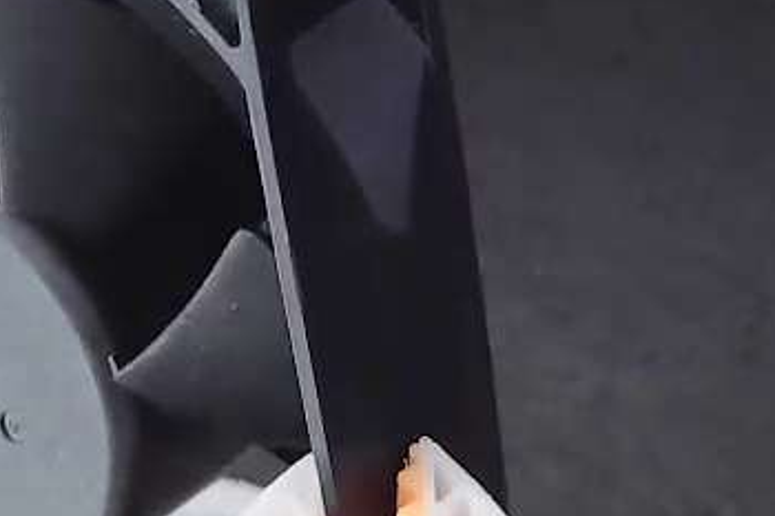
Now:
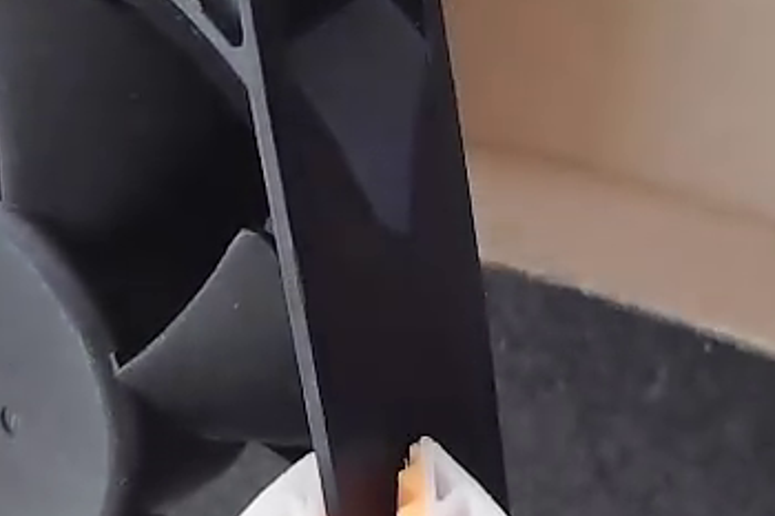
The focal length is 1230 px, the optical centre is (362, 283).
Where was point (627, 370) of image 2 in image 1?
hidden
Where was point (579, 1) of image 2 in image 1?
out of view
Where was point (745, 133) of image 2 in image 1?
out of view
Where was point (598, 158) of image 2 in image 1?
out of view
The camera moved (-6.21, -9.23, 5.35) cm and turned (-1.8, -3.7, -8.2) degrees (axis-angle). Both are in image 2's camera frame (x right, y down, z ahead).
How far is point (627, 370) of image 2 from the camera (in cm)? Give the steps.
Match in image 1: hidden, so can't triangulate
Depth by eye ~ 26.2 cm
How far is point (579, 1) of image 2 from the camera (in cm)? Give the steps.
Match in image 1: out of view, so can't triangulate
Depth by eye ~ 25.3 cm
